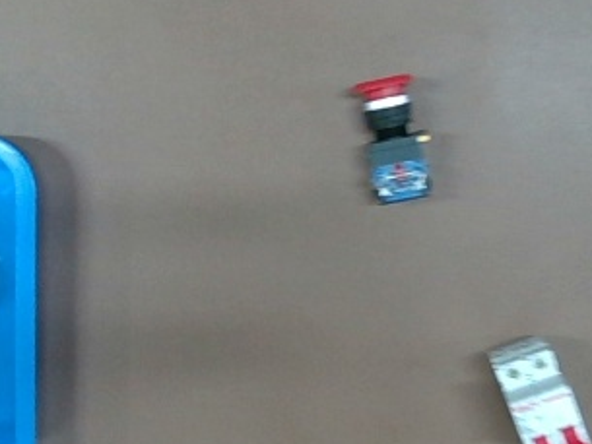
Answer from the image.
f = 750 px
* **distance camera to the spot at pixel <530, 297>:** 19 inches
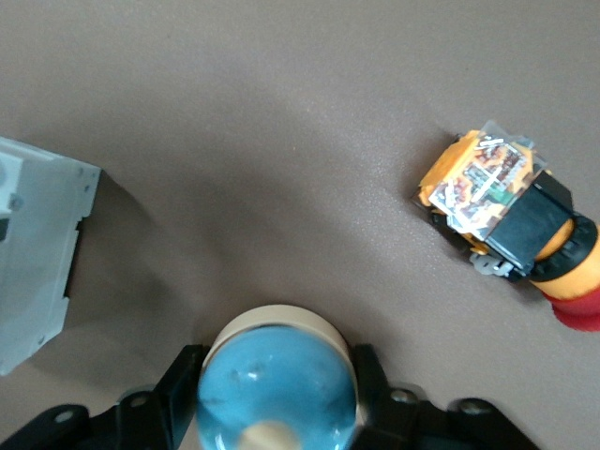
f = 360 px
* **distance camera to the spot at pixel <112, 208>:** 6 inches
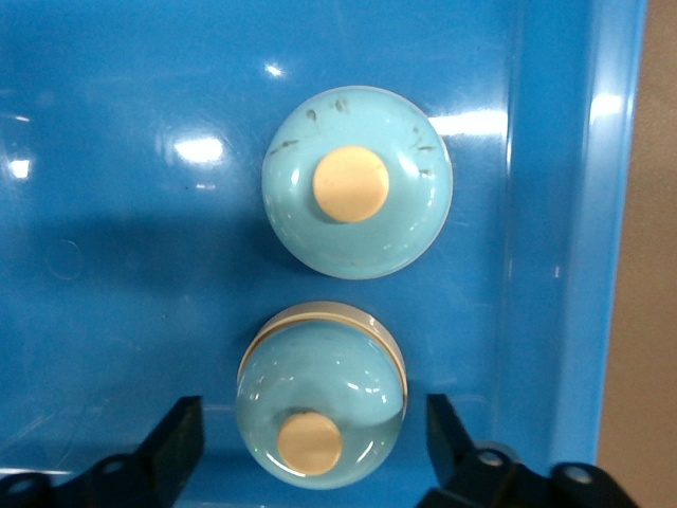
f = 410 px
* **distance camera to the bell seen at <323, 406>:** 5 inches
